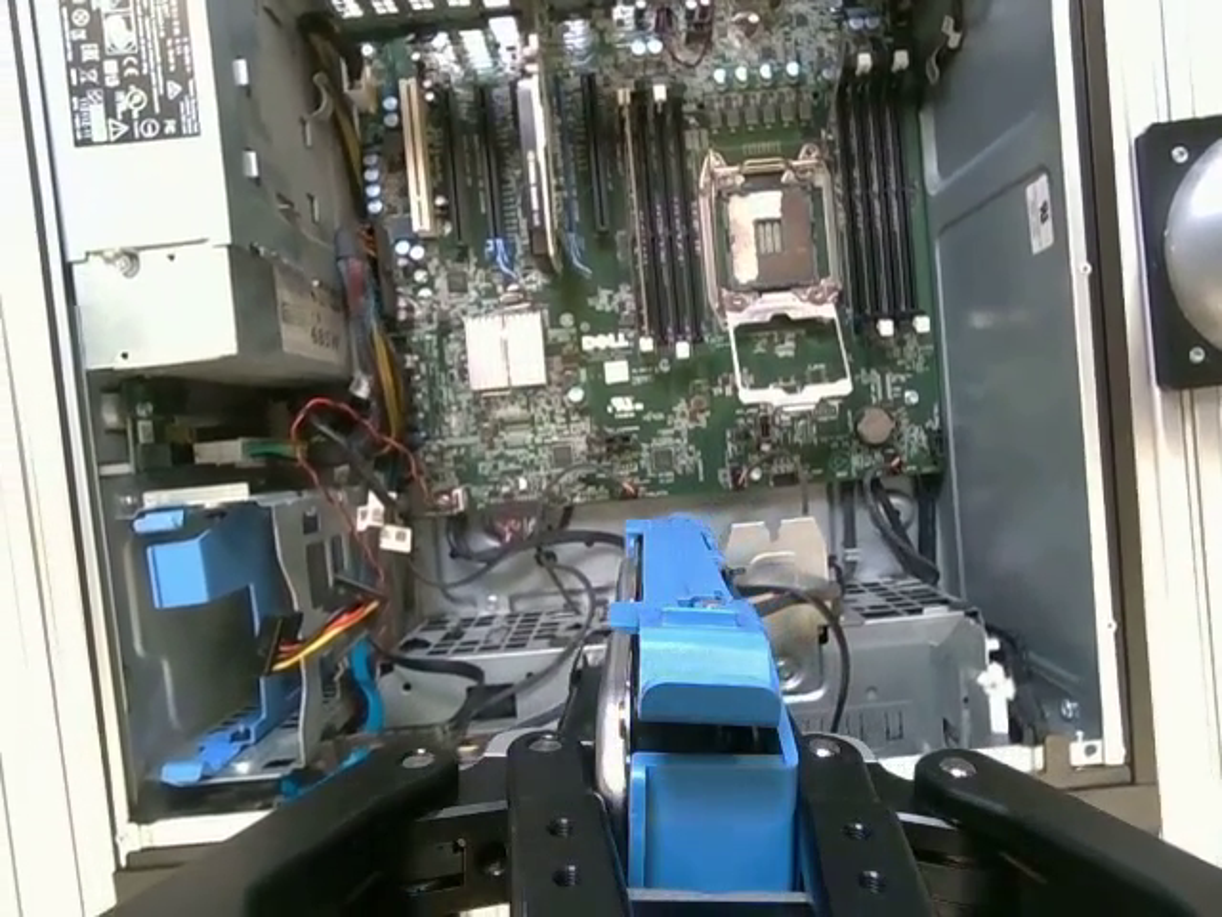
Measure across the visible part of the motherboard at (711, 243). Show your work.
Real span ≈ 31.5 cm
Opposite edges: (383, 269), (924, 227)
Span in pixels = sqrt((924 - 383)^2 + (269 - 227)^2) = 543 px
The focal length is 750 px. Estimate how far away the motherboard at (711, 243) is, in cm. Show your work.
Distance from the camera = focal length * real span / span in pixels = 750 * 31.5 / 543 = 43.5 cm
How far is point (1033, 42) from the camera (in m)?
0.31
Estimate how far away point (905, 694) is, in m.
0.36
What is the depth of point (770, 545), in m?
0.36
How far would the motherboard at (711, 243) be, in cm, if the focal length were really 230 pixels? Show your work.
Distance from the camera = focal length * real span / span in pixels = 230 * 31.5 / 543 = 13.3 cm
